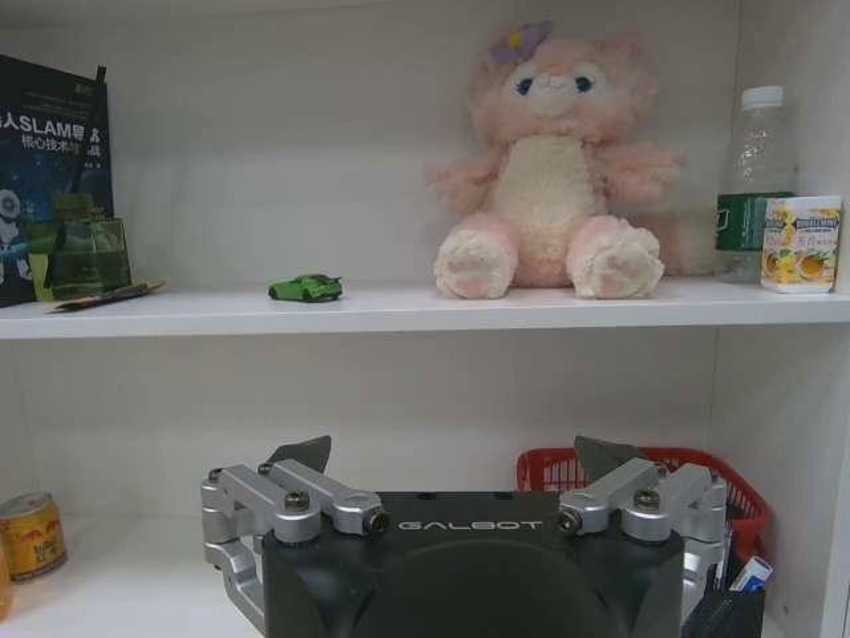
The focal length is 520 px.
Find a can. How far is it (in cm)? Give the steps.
Location: (29, 536)
Edge pixels: (22, 496), (42, 573)
Apparent span = sqrt((42 - 22)**2 + (573 - 496)**2) = 80 px
Physical span ~ 9.8 cm
Depth = focal length * physical span / apparent span = 520 * 9.8 / 80 = 63.7 cm
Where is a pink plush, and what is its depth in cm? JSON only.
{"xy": [551, 165], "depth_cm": 50.8}
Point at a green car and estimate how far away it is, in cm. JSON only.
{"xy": [307, 287], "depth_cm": 48.7}
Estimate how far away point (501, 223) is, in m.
0.492
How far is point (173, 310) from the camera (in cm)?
48.2
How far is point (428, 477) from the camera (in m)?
0.724
